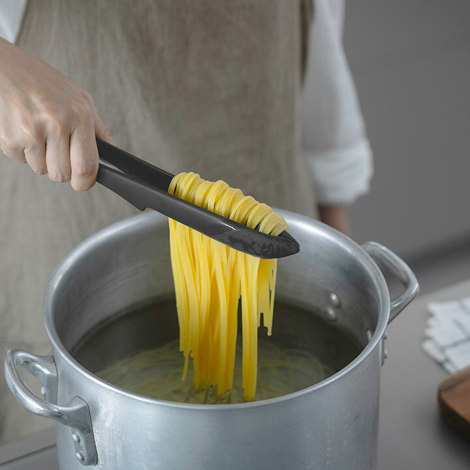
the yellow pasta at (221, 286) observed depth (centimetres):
87.2
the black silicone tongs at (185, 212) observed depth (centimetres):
76.8
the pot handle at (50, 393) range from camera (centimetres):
78.0
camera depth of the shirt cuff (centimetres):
133.6
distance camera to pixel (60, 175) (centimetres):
83.3
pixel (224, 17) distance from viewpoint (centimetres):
107.6
